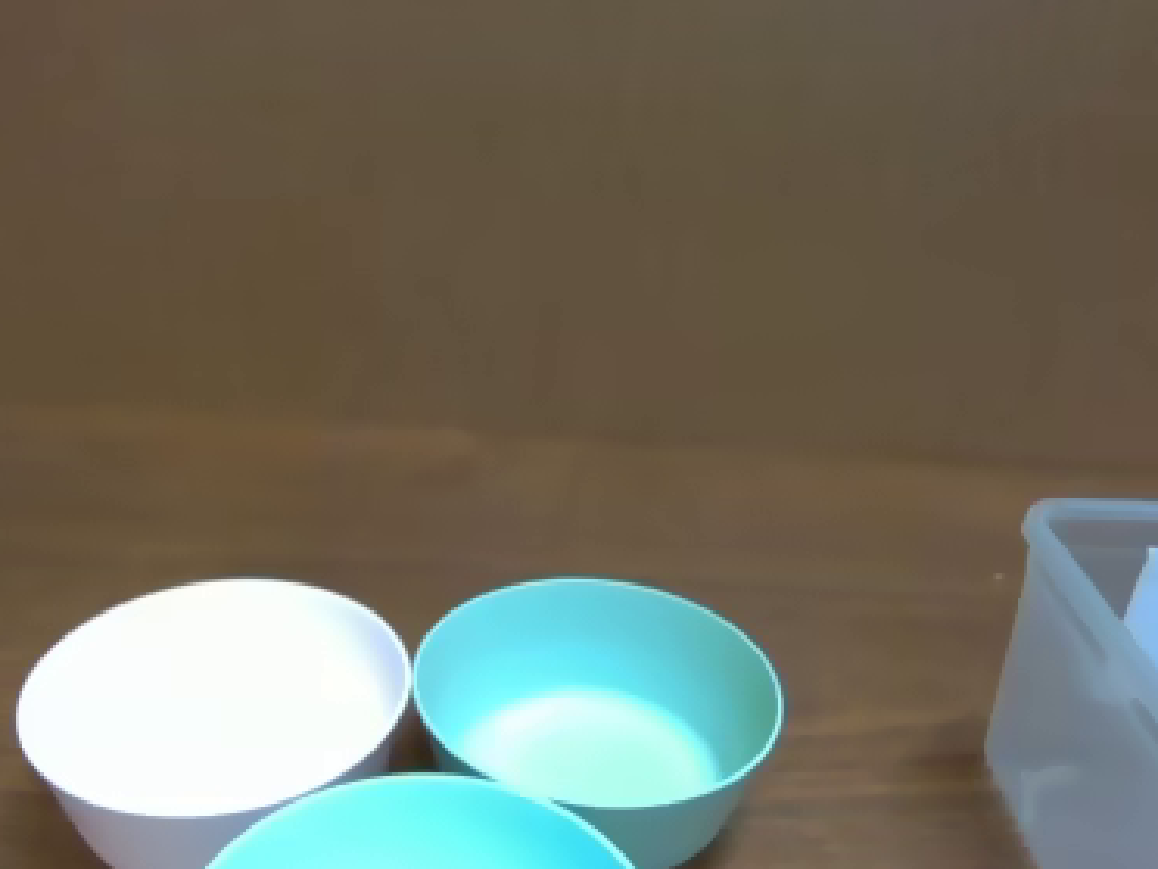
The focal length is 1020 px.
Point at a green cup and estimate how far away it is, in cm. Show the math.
Pixel: (599, 696)
Edges: (443, 617), (746, 778)
Size in the image = sqrt((746 - 443)^2 + (778 - 617)^2) = 343 px
Real size: about 11.8 cm
Depth = focal length * real size / size in the image = 1020 * 11.8 / 343 = 35.1 cm
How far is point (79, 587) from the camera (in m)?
0.45
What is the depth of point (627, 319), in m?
0.58
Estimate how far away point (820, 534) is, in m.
0.53
